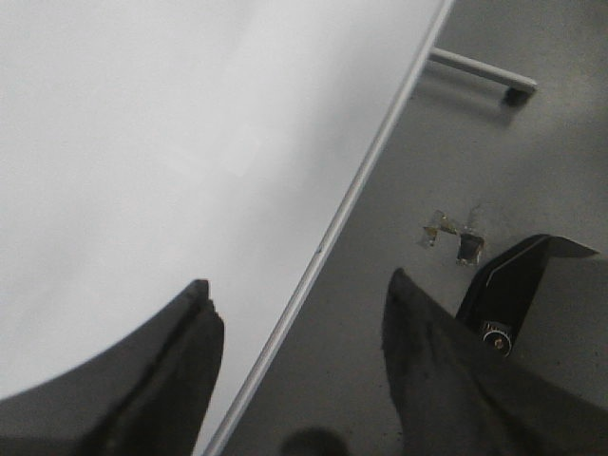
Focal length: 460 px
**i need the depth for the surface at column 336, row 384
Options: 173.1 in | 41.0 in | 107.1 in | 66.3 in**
41.0 in

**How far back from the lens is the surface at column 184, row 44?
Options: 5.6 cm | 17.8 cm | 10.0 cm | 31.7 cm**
31.7 cm

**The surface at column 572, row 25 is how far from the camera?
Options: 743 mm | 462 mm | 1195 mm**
1195 mm

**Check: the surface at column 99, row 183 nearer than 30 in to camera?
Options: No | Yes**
Yes

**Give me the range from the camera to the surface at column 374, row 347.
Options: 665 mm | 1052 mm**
1052 mm

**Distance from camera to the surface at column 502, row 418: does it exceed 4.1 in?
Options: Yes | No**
No

